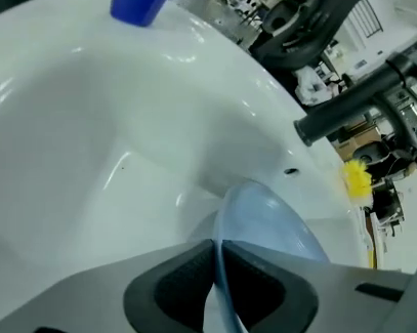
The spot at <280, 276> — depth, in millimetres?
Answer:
About 60 millimetres
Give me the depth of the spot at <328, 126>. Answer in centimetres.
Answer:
About 17.6 centimetres
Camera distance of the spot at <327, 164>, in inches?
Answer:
About 9.5 inches
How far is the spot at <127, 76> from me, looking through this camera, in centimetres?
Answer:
About 10.8 centimetres
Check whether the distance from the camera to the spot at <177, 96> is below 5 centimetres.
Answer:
No
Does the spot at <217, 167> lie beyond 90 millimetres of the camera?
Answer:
Yes
